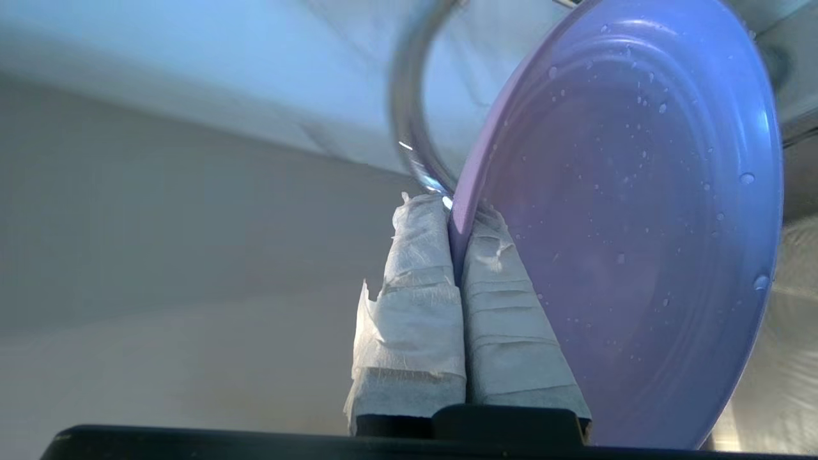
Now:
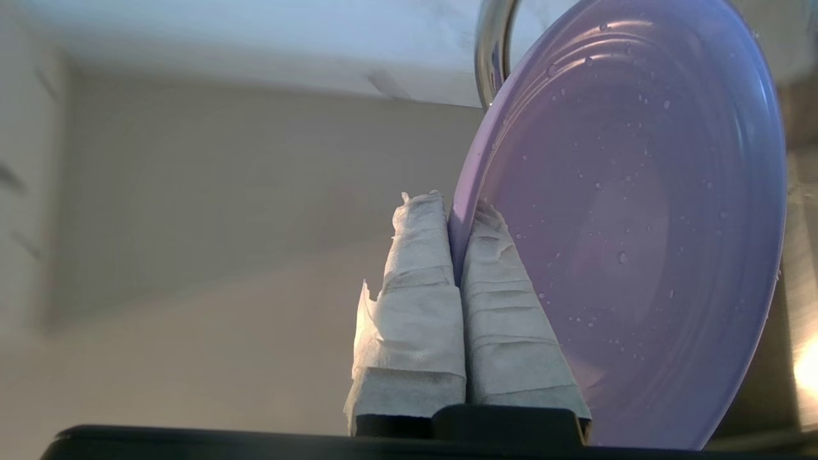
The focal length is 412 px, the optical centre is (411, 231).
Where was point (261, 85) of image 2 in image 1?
[191, 126]
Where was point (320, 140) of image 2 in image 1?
[246, 186]
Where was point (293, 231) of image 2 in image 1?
[200, 278]
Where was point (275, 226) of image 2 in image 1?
[180, 271]
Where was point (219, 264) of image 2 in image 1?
[104, 308]
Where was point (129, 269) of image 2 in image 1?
out of view
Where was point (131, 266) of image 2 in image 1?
out of view
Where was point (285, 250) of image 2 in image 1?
[188, 298]
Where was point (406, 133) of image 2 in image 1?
[339, 189]
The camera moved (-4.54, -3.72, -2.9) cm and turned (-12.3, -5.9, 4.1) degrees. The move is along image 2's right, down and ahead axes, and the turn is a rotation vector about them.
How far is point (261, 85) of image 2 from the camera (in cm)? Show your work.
Match in image 1: (191, 126)
Lens distortion: small
Without the rotation = (191, 126) rotated by (12.3, 5.9, -4.1) degrees = (219, 49)
Shift in x = 219 − 261 = -42 px
Pixels from centre = 219 − 411 = -192 px
Depth = (focal length × move right − pixels from centre × move ahead) ÷ shift = (412 × (-4.54) − (-192) × (-2.9)) ÷ (-42) = (-1870.48 − 556.8) ÷ (-42) = -2427.28 ÷ (-42) = 57.8 cm
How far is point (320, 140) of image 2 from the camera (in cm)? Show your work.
Match in image 1: (246, 186)
Lens distortion: small
Without the rotation = (246, 186) rotated by (12.3, 5.9, -4.1) degrees = (282, 107)
Shift in x = 282 − 320 = -38 px
Pixels from centre = 282 − 411 = -129 px
Depth = (focal length × move right − pixels from centre × move ahead) ÷ shift = (412 × (-4.54) − (-129) × (-2.9)) ÷ (-38) = (-1870.48 − 374.1) ÷ (-38) = -2244.58 ÷ (-38) = 59.1 cm
